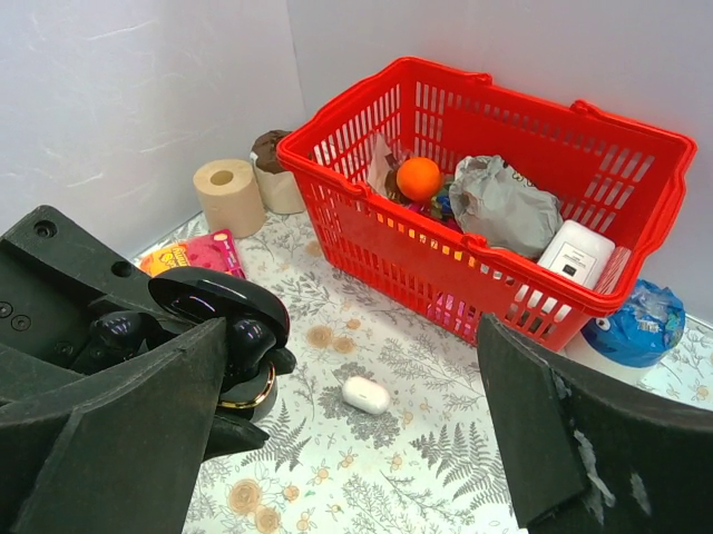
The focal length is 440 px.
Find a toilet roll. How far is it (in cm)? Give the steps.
Position in the image: (226, 184)
Edge pixels: (219, 161), (241, 238)
Size in the image = sqrt((241 - 219)^2 + (238 - 161)^2) = 80 px
Physical size ≈ 14.3 cm
Distance = focal length * physical size / size in the image = 440 * 14.3 / 80 = 78.7 cm
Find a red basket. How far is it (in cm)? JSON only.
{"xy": [615, 169], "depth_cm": 61.8}
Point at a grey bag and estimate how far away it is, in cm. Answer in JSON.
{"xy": [498, 206], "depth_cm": 62.9}
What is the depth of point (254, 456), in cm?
56.3
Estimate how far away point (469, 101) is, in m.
0.70
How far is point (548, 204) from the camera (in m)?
0.63
